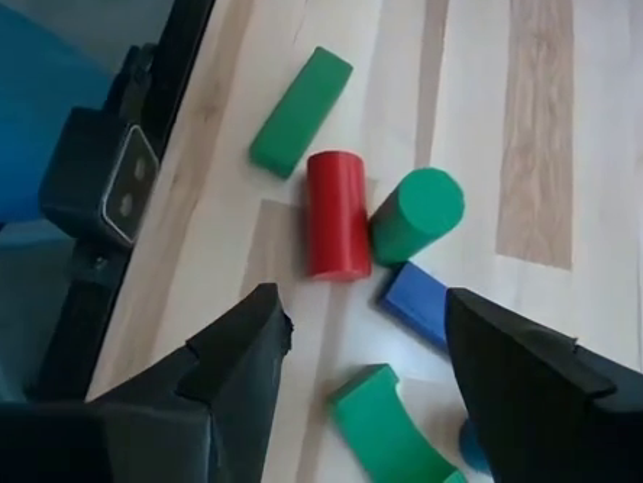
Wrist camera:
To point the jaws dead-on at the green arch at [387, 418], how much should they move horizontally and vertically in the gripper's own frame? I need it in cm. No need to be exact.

Move the gripper 2cm right and 10cm down.

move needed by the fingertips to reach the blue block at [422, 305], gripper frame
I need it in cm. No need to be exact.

It's 4cm right, 6cm down and 10cm forward.

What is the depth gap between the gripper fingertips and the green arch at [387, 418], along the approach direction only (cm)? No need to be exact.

About 7cm, forward only.

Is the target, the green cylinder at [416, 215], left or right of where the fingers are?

Right, that's it.

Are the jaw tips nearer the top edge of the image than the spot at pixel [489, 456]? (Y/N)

Y.

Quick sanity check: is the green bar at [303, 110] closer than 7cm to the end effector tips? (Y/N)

N

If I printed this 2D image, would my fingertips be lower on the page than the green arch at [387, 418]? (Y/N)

N.

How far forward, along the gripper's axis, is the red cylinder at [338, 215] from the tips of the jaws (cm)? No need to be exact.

Close to 11cm.

